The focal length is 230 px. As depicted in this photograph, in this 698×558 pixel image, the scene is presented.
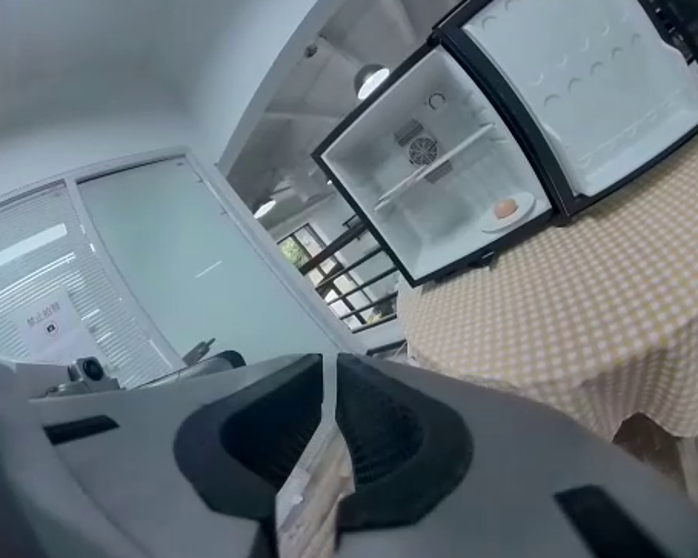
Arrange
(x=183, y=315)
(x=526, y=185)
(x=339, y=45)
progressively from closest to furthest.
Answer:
(x=526, y=185) < (x=183, y=315) < (x=339, y=45)

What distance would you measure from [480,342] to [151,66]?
11.480ft

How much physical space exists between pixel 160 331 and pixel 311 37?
207.3cm

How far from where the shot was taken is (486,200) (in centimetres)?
63.2

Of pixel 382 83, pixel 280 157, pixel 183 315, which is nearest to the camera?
pixel 382 83

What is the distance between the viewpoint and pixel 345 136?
1.647ft

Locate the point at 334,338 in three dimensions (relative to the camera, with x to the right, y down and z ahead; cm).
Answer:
(-11.7, 49.7, 190.3)

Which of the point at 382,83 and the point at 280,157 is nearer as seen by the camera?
the point at 382,83

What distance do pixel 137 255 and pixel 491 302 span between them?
1694 millimetres

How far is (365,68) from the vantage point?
83.30 inches

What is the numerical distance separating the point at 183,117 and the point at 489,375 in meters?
2.756

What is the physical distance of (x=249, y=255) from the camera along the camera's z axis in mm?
1685

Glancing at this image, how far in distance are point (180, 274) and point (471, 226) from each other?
61.61 inches

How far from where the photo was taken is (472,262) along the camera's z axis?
588 mm

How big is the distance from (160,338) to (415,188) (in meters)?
1.423

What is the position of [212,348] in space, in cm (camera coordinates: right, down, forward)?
(-80.4, 43.4, 125.0)

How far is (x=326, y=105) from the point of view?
3468mm

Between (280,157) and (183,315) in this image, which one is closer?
(183,315)

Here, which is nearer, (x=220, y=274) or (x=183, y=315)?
(x=183, y=315)

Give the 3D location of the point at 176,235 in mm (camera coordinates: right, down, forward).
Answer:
(-1174, -266, 1315)

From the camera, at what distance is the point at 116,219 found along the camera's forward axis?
1.015 m

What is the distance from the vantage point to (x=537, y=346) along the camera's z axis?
294 millimetres

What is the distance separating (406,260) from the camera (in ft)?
2.067
